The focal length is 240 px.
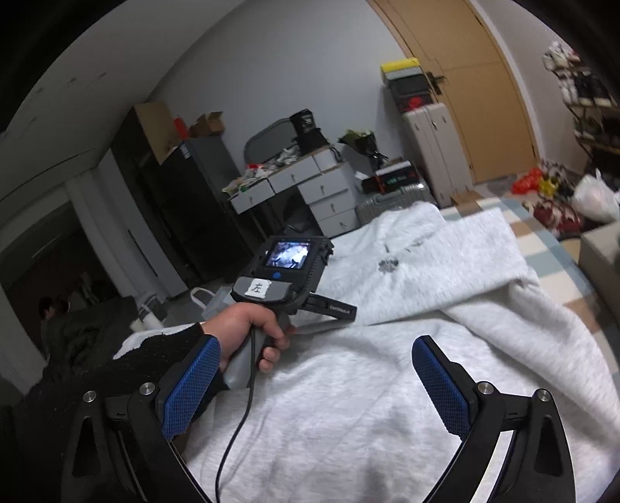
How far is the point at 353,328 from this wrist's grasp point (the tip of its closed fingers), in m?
0.18

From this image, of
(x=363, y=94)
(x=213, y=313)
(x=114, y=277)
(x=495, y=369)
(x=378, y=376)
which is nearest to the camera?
(x=495, y=369)

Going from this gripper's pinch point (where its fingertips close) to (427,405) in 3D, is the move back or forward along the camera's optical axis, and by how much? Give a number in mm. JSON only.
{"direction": "forward", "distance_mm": 32}

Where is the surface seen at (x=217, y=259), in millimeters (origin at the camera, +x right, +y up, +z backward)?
(-944, 71, -2108)

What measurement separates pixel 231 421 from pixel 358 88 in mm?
2024

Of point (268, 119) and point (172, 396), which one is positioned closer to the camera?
point (172, 396)

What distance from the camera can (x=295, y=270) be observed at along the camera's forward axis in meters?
0.28

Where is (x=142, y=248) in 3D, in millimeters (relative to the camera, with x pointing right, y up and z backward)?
(-2153, 226, -2360)

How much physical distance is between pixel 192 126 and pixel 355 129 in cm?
148.8

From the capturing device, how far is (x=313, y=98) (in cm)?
156.9

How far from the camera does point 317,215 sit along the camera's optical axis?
1671 mm

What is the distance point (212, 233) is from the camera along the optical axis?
1.94 m

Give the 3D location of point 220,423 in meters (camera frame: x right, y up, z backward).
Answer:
(-0.129, -0.209, -0.249)

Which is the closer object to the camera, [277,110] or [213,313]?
[213,313]

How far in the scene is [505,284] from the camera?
23.7cm

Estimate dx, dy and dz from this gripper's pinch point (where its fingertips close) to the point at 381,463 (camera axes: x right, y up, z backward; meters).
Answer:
(0.050, -0.122, -0.008)

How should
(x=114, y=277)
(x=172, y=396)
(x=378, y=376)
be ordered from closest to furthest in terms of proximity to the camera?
1. (x=172, y=396)
2. (x=378, y=376)
3. (x=114, y=277)

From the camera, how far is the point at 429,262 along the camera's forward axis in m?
0.34

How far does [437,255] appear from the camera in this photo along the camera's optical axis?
0.35 metres

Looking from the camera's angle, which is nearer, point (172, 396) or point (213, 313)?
point (172, 396)

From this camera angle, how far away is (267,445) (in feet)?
0.68

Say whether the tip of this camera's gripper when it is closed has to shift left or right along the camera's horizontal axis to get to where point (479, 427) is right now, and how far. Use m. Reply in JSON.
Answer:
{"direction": "right", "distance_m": 0.047}

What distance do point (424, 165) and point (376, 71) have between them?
90.3cm

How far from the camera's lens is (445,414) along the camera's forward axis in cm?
7.0

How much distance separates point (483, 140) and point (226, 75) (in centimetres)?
229.9

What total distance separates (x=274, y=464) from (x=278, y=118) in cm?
214.2

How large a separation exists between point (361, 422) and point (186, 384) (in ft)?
0.53
